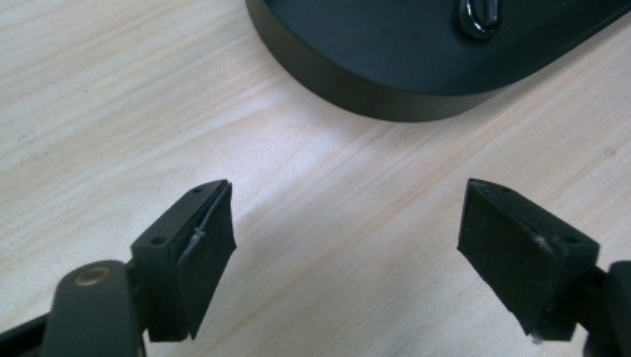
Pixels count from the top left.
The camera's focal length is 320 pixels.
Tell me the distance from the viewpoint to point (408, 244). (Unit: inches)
Point (408, 244) sits about 5.5 in away.
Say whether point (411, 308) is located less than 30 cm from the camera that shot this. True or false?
true
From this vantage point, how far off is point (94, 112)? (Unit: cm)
It's about 13.2 cm away.
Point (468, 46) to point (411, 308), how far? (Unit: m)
About 0.127 m, straight-line.
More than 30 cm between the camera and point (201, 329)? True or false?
false
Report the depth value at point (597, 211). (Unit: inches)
Depth: 6.0 in.
